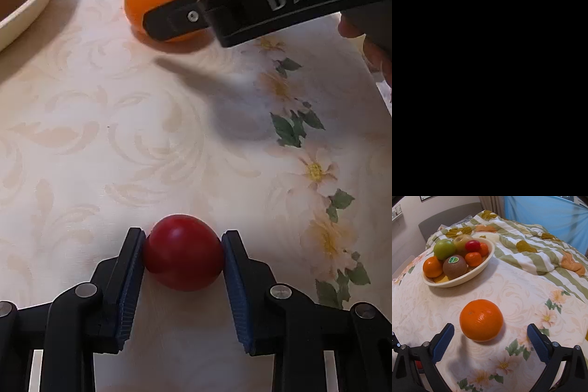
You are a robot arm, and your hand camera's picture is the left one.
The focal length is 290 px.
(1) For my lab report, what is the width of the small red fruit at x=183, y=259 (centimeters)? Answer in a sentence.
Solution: The small red fruit at x=183, y=259 is roughly 3.3 cm across.
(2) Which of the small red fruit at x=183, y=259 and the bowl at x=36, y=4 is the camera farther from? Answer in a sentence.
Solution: Of the small red fruit at x=183, y=259 and the bowl at x=36, y=4, the more distant from the viewpoint is the bowl.
